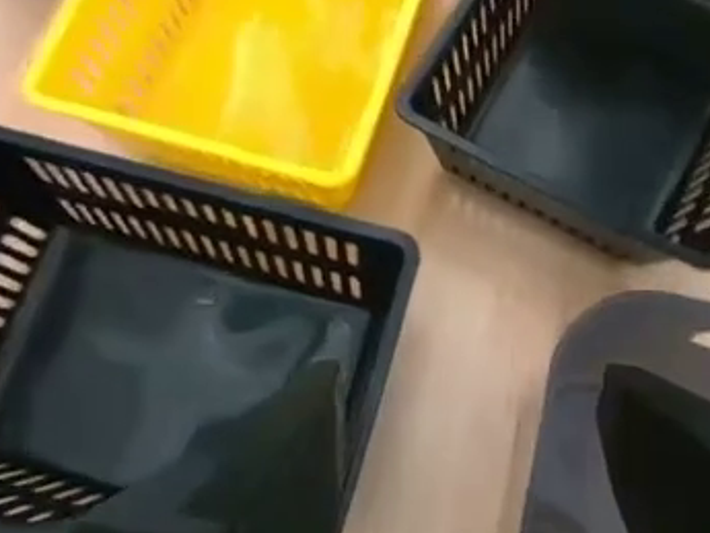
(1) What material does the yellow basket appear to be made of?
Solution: The yellow basket appears to be made of plastic.
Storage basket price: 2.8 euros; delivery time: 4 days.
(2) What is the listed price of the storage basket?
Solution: The listed price of the storage basket is 2.8 euros.
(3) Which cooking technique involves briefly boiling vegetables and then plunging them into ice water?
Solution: Blanching
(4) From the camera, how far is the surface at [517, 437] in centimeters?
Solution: 23.2
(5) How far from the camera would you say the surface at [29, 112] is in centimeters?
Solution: 28.7
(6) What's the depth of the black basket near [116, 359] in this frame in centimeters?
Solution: 25.2
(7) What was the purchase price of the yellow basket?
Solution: The price of the yellow basket cannot be determined from the photo.
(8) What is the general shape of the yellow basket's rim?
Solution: Roughly rectangular with rounded corners
